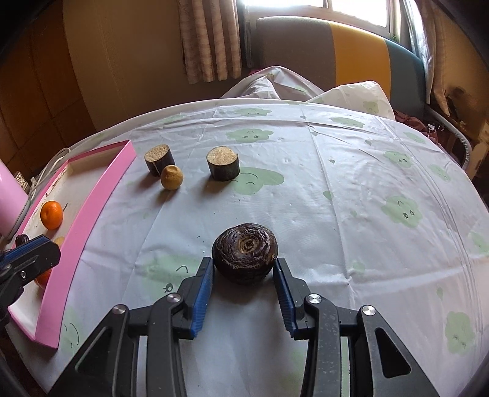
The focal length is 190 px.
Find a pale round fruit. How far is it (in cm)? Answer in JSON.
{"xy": [172, 175], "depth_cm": 18.2}
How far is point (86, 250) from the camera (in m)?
0.148
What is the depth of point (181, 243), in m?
0.150
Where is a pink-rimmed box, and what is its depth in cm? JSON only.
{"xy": [82, 185], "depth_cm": 22.5}
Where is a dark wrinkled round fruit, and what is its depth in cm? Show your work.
Pixel: (245, 251)
Edge pixels: (223, 275), (268, 229)
Size in pixels = sqrt((268 - 223)**2 + (275 - 229)**2) = 64 px
Actual size ~ 4.2 cm
Depth = focal length * actual size / size in pixels = 190 * 4.2 / 64 = 12.5 cm
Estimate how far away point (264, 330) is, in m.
0.100
